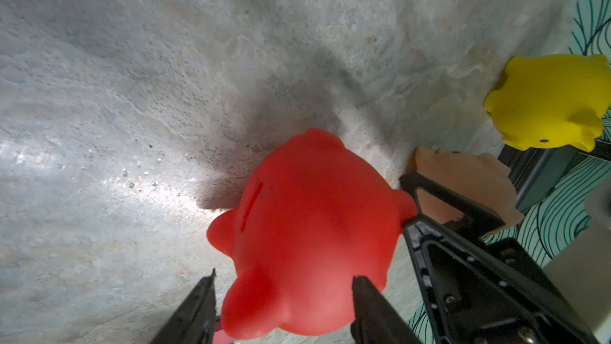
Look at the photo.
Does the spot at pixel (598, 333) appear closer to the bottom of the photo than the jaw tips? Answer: Yes.
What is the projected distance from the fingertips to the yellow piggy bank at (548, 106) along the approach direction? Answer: 20.7 centimeters.
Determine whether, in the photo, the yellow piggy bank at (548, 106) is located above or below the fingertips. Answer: Above.
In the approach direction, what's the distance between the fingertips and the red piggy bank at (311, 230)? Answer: 2.7 centimeters.
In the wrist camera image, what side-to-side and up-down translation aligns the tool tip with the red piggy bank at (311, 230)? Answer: Right by 1.5 centimeters; up by 0.2 centimeters.
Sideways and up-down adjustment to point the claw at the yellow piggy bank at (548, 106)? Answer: Right by 32.1 centimeters; up by 1.4 centimeters.
